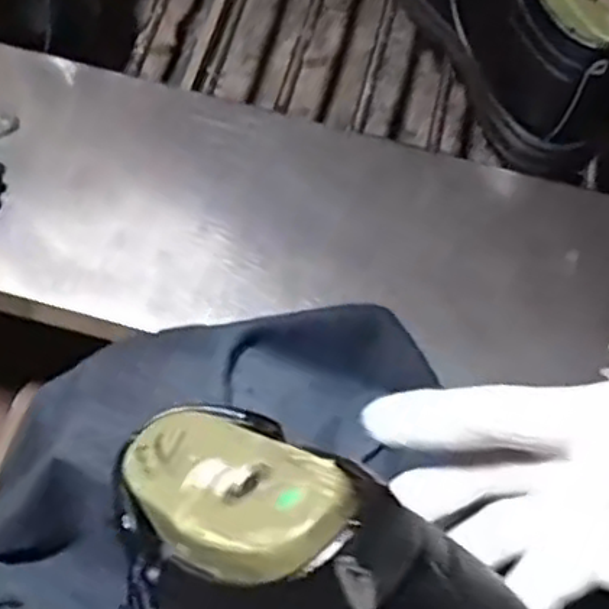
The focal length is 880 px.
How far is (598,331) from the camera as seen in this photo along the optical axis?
2.151 ft

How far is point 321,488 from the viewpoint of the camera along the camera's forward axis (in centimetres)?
21.8

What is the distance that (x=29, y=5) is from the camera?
699 millimetres

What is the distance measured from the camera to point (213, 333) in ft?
1.625

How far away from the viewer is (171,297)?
0.636 meters

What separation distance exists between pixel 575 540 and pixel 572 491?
24mm

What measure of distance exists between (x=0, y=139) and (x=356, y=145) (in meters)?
0.273

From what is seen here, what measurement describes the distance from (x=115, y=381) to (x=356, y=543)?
298 mm

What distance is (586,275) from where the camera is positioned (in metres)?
0.669

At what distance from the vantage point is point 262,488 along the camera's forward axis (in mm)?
239

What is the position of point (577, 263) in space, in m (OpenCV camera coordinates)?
(0.204, -0.029, 0.670)

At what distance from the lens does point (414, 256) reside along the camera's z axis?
66.3 cm

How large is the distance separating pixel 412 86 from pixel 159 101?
0.336 metres

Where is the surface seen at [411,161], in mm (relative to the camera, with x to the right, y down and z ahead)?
(82, -109, 687)

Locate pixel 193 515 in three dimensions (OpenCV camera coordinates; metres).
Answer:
(-0.032, 0.061, 0.251)

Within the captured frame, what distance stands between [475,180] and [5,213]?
1.168 feet

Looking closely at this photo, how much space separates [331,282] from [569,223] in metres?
0.185

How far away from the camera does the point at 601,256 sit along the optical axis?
2.200 ft
